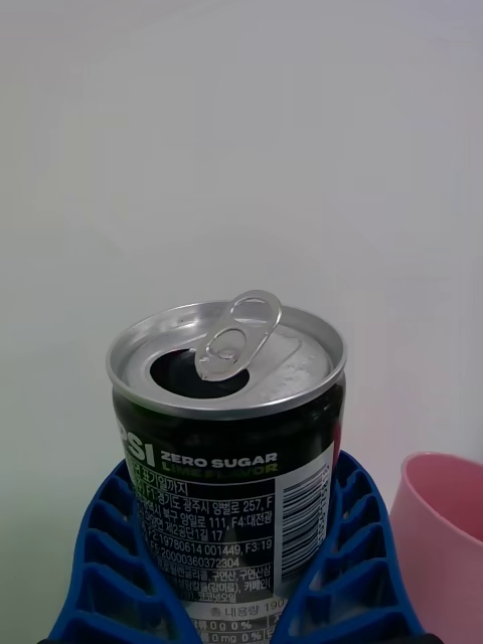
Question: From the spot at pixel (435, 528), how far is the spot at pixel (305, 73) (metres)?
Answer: 0.398 m.

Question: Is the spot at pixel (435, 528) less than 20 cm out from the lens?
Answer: No.

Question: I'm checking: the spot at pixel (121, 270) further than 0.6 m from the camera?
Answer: No.

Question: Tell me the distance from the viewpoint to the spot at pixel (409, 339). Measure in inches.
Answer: 19.2 in.

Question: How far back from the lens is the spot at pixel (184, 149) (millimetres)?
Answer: 285 mm.

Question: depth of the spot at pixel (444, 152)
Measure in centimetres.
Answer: 43.2 cm.

